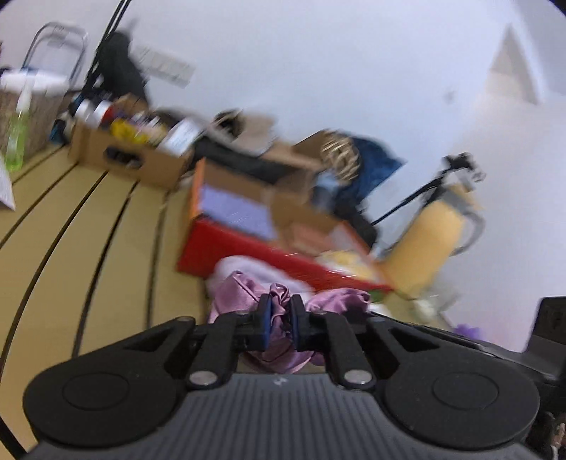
distance from the slatted wooden table at pixel [88, 248] to the brown cardboard box at pixel [131, 159] is roughly 204 millimetres
The vector from the yellow thermos jug at pixel [428, 243] to the point at [403, 246] has a length of 67 millimetres.
The z-distance from the camera to the slatted wooden table at pixel [88, 248] is 227 millimetres.
Measured from the camera, the point at [185, 69] is 781 millimetres away.
Between the brown cardboard box at pixel [131, 159] and the yellow thermos jug at pixel [428, 243], the nearer to the camera turns out to be the brown cardboard box.
